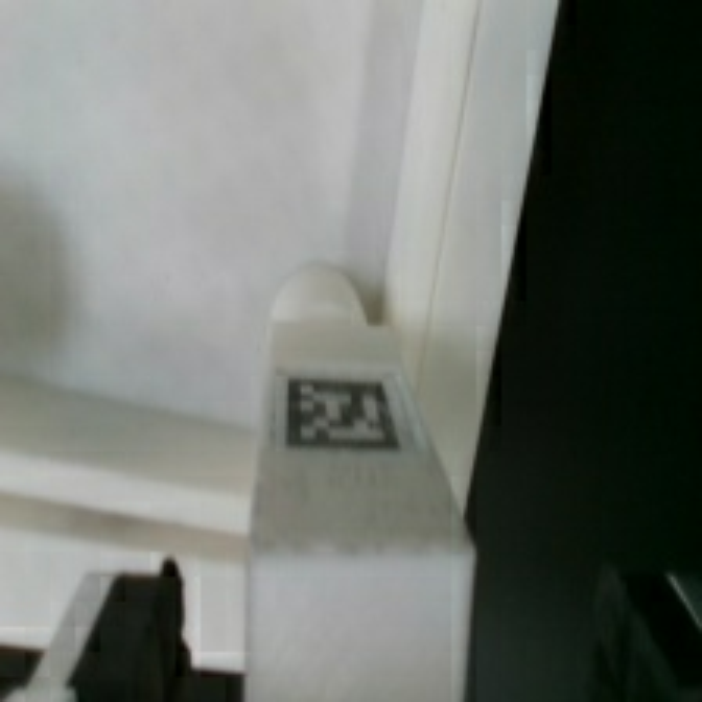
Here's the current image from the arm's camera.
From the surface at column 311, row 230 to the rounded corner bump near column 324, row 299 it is 1.7 centimetres.
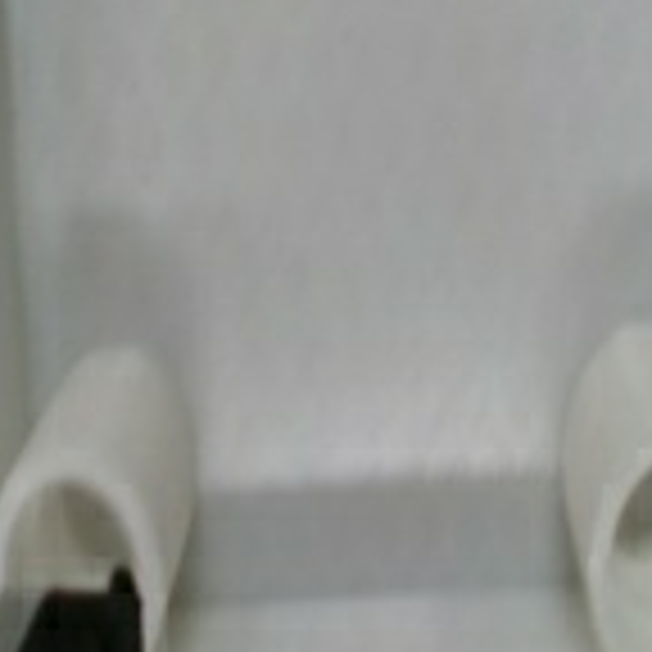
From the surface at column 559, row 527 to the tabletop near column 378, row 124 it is 6.5 centimetres.
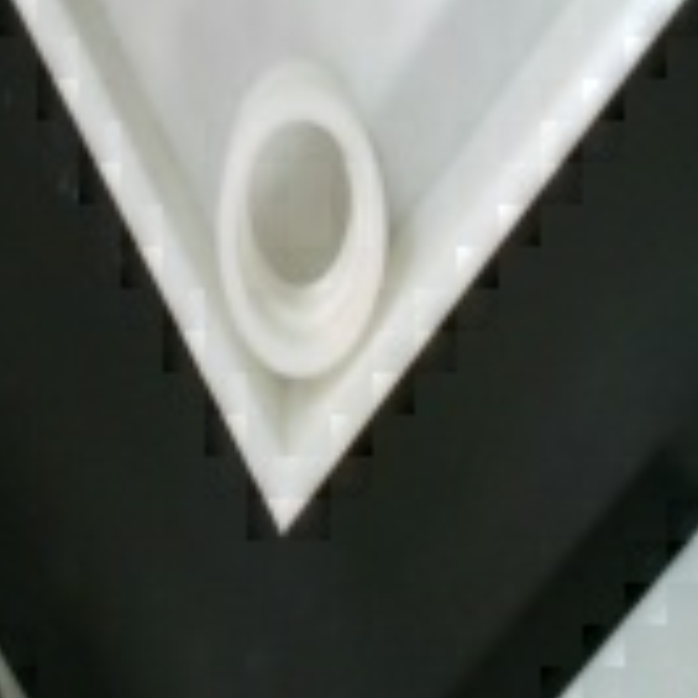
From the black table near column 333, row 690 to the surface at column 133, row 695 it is 4.9 centimetres.
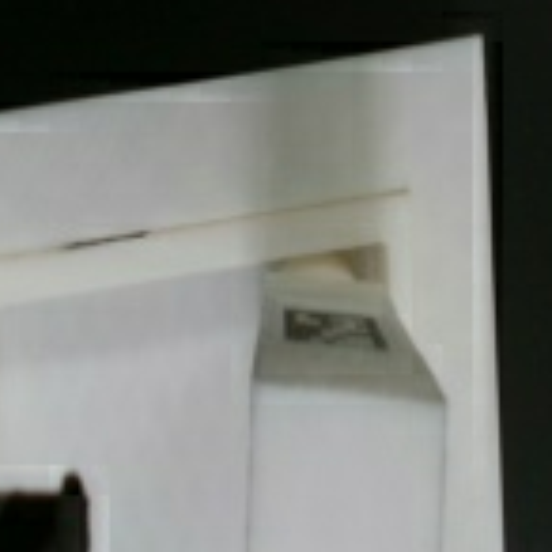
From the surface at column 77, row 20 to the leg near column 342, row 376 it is 11.5 centimetres.
